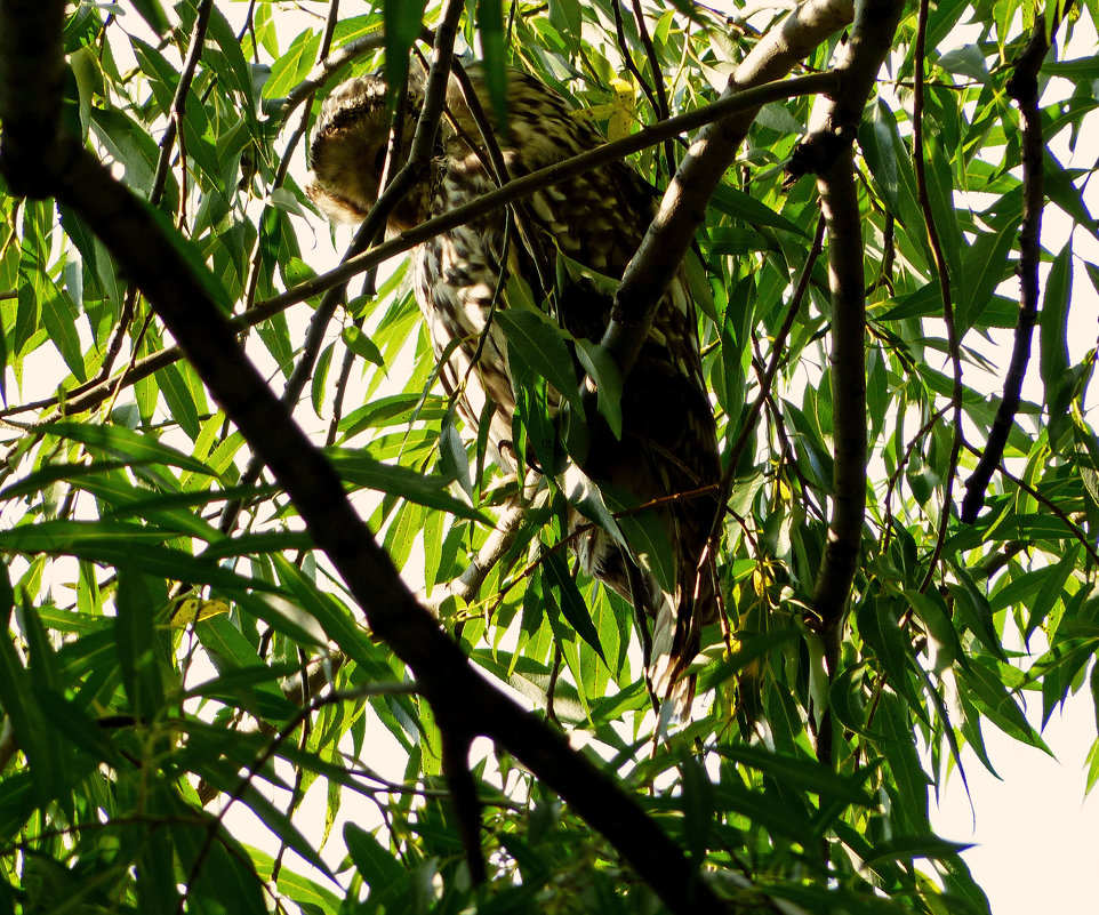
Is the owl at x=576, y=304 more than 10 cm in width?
Yes.
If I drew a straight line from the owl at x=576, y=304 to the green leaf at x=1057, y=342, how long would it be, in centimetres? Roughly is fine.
34 cm.
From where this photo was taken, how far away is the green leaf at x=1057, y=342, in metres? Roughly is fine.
0.99 m.
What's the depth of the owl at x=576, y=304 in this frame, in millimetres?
1207 mm.
